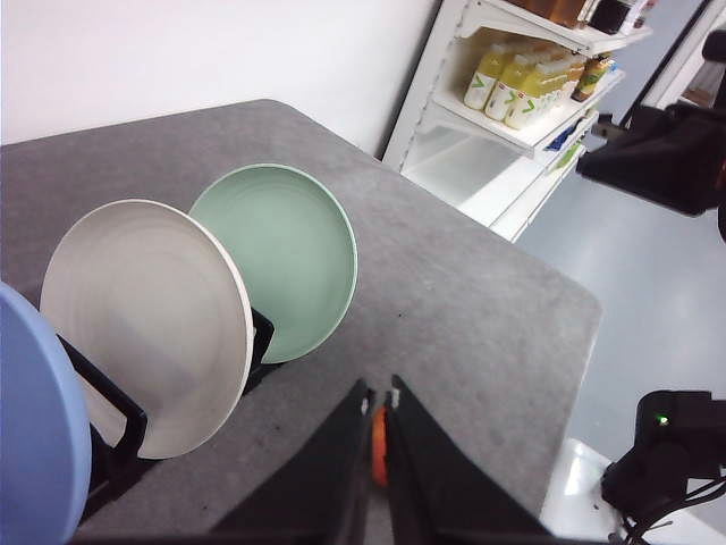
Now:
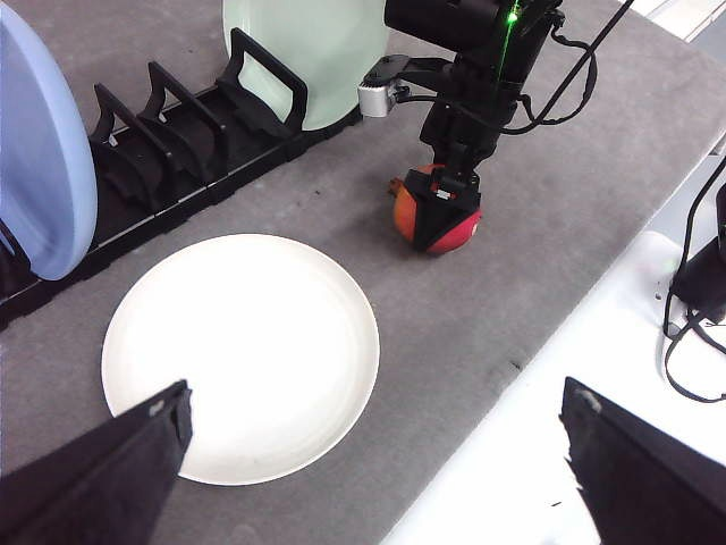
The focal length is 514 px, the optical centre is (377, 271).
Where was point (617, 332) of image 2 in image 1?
out of view
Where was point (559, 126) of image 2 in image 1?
[475, 341]
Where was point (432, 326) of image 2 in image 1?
out of view
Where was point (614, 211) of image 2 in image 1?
[539, 422]
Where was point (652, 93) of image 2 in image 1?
[536, 309]
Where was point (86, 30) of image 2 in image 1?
[9, 255]
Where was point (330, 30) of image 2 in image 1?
[291, 271]
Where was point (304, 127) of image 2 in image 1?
[263, 361]
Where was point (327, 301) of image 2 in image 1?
out of view
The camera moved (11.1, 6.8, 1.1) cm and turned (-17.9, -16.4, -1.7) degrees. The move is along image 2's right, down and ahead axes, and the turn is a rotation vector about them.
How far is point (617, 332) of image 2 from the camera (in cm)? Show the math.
Same point in image 1: out of view, so can't triangulate
Depth by eye ≈ 48.8 cm
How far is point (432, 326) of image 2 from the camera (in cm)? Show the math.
Same point in image 1: out of view, so can't triangulate
Depth by eye ≈ 46.1 cm
